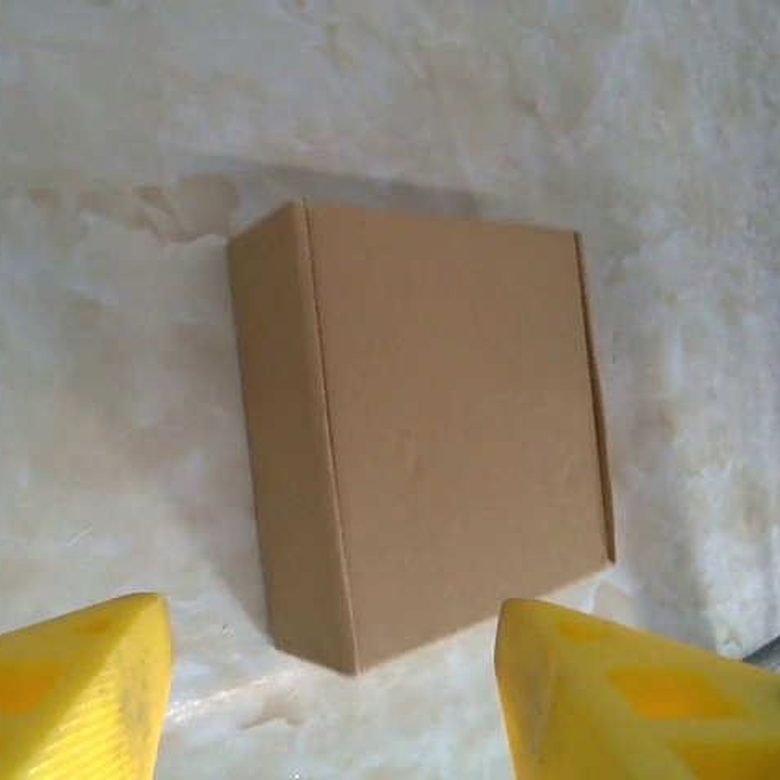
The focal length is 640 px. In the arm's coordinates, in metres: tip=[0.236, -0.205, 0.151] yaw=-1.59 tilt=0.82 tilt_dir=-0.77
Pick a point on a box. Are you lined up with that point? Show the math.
Box: at (421, 389)
Going straight down, the gripper lands at: (79, 539)
Gap right in the image ~ 0.099 m
Gap up in the image ~ 0.051 m
Image right, in the arm's axes = (cos(yaw), sin(yaw)) = (cos(-1.59), sin(-1.59)) = (-0.019, -1.000)
Image up, in the arm's axes = (-sin(yaw), cos(yaw)) = (1.000, -0.019)
Move = gap right * image right + gap up * image up = 0.099 * (-0.019, -1.000) + 0.051 * (1.000, -0.019) = (0.049, -0.100) m
Target = tip + move = (0.236, -0.205) + (0.049, -0.100) = (0.285, -0.305) m
Distance to move = sqrt(0.049**2 + (-0.100)**2) = 0.111 m
Lined up (within 0.02 m)? 0.111 >= 0.02, so no
